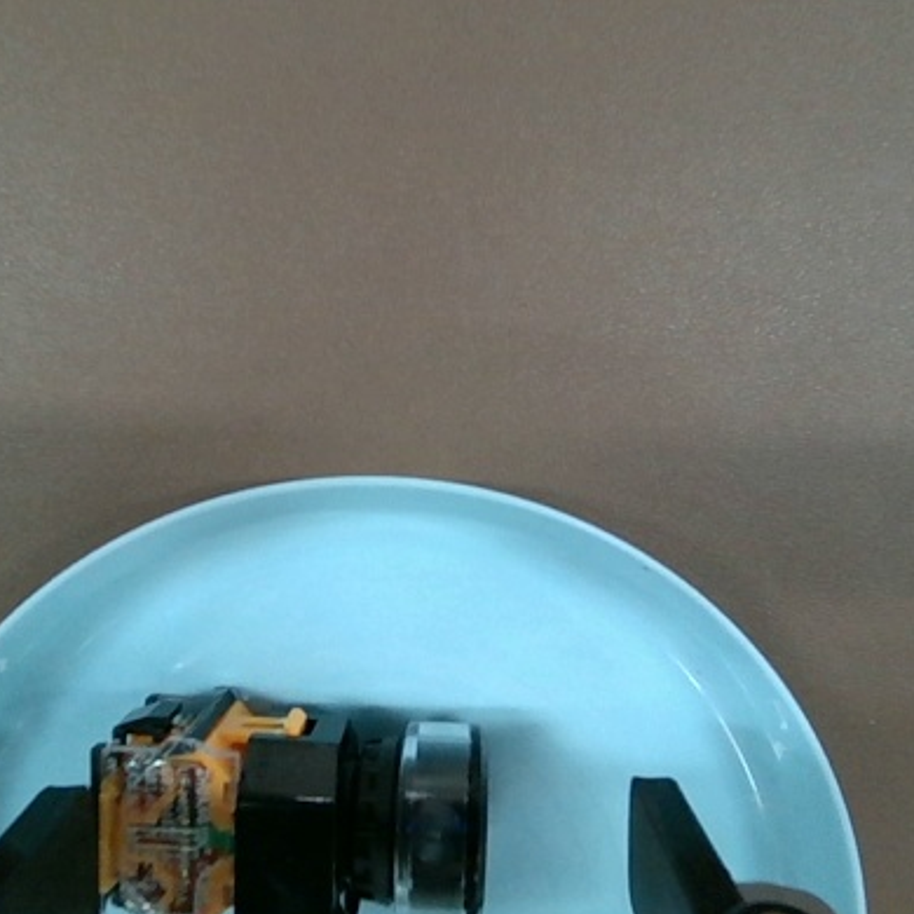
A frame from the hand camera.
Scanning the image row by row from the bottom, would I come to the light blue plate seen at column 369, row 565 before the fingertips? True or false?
False

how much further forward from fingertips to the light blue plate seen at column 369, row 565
1.1 cm

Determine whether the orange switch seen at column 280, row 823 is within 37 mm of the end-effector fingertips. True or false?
True

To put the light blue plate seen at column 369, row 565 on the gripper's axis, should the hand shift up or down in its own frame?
Up

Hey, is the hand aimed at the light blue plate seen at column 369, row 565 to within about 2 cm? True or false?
False

